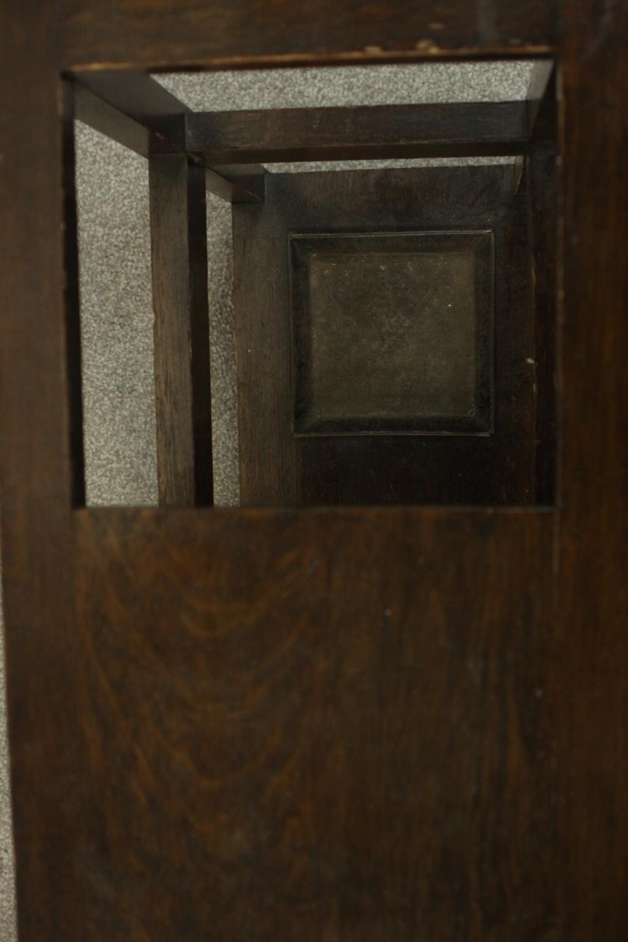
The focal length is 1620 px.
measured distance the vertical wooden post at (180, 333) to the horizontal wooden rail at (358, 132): 0.188 m
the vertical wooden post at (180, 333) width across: 0.037 m
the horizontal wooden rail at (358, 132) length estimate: 0.236 m
